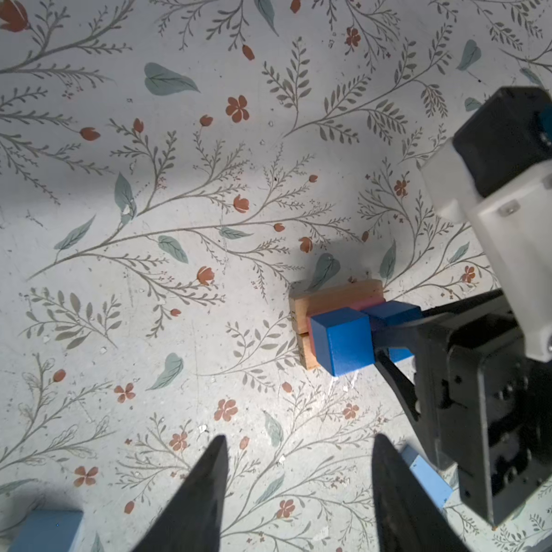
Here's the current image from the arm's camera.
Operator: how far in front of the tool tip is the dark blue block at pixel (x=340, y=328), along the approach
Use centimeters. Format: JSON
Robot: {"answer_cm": 9}
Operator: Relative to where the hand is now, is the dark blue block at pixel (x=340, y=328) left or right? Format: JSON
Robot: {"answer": "right"}
